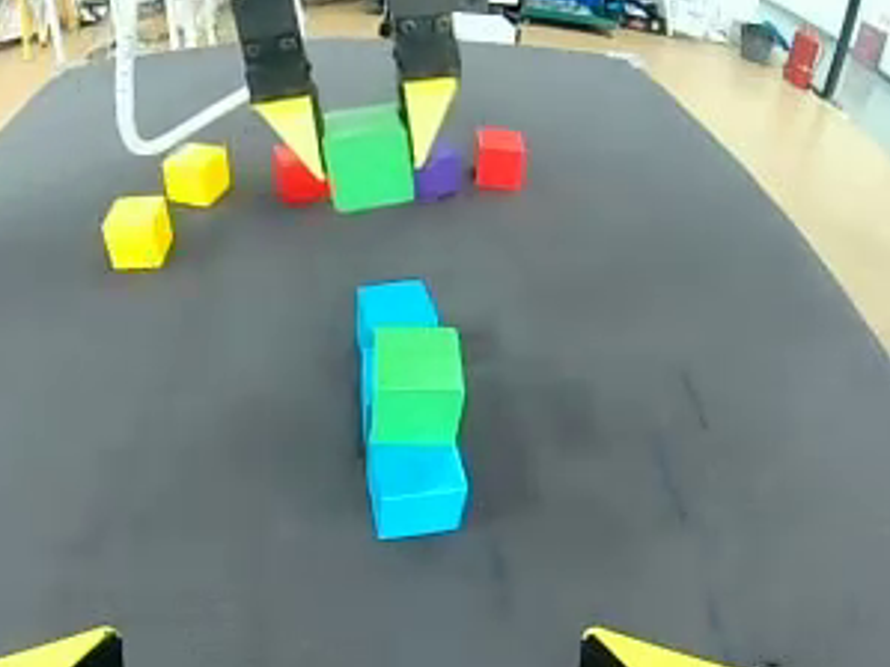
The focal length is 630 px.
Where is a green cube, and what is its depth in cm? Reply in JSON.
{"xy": [418, 358], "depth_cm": 20.8}
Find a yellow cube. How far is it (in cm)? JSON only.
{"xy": [197, 165], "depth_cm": 35.5}
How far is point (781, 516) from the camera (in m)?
0.233
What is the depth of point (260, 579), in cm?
21.9
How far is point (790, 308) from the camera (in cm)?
32.4
